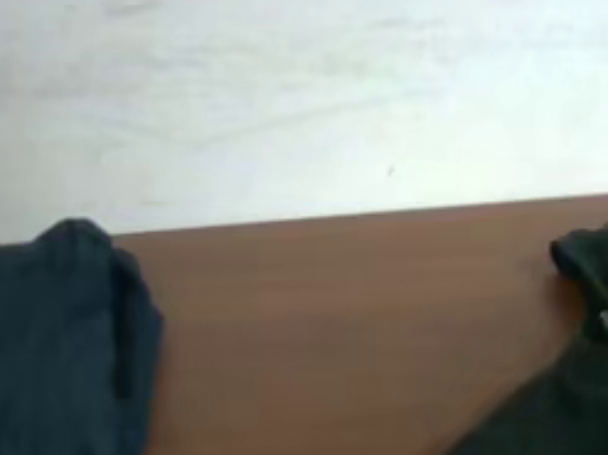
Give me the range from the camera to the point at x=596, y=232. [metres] approximately 0.552 metres
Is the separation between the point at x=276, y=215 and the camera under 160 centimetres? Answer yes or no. yes
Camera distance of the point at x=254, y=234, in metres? approximately 0.610 metres
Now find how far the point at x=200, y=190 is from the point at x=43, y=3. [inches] approximately 6.8 inches
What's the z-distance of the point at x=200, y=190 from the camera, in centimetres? approximately 61.7 centimetres
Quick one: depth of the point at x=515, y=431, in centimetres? approximately 38.0 centimetres
